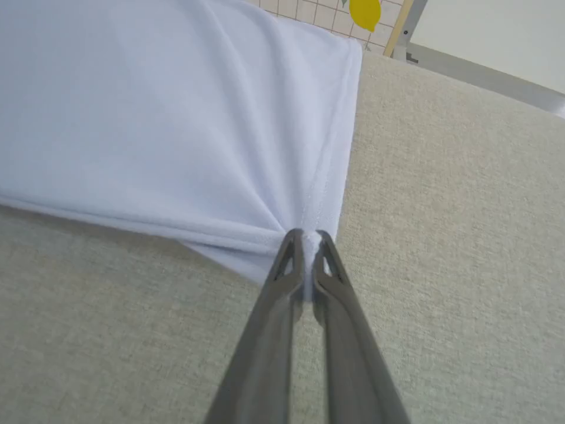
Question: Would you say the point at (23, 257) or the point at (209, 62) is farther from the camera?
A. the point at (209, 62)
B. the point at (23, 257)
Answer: A

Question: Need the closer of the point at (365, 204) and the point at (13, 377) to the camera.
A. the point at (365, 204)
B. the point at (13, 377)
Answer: B

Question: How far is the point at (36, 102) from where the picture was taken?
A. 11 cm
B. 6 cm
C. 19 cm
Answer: C

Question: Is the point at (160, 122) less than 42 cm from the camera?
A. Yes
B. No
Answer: A

